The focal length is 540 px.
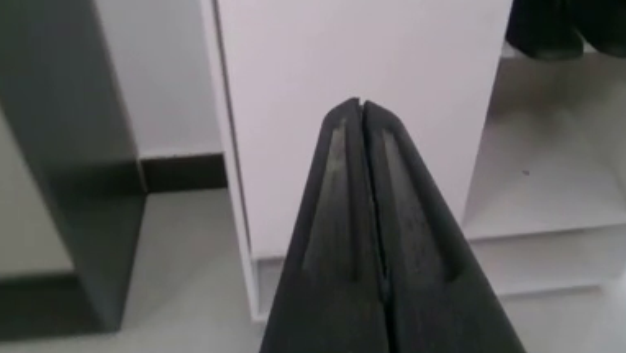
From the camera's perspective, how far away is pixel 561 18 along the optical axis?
1.823 feet

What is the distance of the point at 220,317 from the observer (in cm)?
72.1

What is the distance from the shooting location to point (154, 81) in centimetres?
75.1

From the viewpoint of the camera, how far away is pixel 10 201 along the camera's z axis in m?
0.515

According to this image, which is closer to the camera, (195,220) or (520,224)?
(520,224)

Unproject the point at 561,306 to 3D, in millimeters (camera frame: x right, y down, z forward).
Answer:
(324, 169, 719)

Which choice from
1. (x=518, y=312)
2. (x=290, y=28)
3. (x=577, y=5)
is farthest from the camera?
(x=518, y=312)

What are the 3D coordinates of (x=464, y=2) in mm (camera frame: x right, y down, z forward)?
(119, -137, 420)

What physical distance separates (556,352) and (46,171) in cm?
61.6

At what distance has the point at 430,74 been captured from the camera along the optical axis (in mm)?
464

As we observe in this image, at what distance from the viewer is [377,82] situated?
0.463 metres

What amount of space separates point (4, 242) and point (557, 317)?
65.6 cm

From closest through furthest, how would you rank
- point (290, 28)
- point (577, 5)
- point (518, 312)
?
point (290, 28)
point (577, 5)
point (518, 312)

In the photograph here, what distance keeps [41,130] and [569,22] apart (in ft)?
1.762

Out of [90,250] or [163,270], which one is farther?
[163,270]

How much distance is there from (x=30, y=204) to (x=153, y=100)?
289 millimetres

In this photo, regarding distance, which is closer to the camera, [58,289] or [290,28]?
[290,28]

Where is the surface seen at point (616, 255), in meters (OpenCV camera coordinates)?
(0.384, 0.099, 0.690)

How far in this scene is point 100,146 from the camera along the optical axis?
2.188 feet

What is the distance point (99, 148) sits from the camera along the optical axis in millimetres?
659

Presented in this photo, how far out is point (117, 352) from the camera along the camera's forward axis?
0.689 meters

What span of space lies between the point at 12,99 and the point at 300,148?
0.251 metres

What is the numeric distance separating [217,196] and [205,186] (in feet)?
0.085
